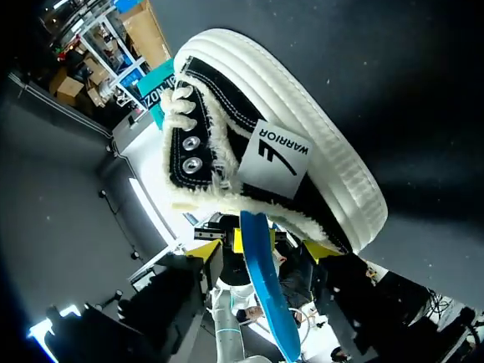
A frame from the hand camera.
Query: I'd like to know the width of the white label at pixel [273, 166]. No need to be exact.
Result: 37 millimeters.
